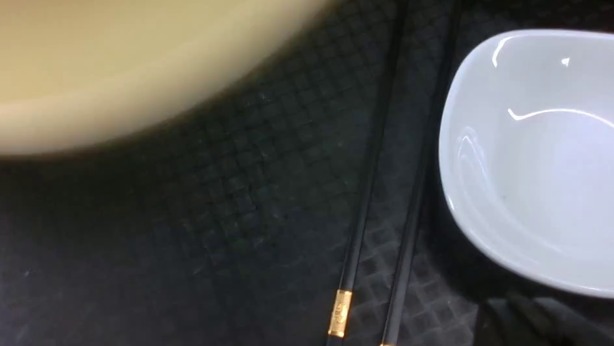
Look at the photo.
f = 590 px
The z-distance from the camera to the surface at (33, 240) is 286mm.
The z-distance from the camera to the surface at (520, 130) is 289mm.
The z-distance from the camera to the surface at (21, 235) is 288mm.
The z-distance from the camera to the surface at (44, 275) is 278mm.
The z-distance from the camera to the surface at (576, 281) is 233mm.
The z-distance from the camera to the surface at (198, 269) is 275mm.
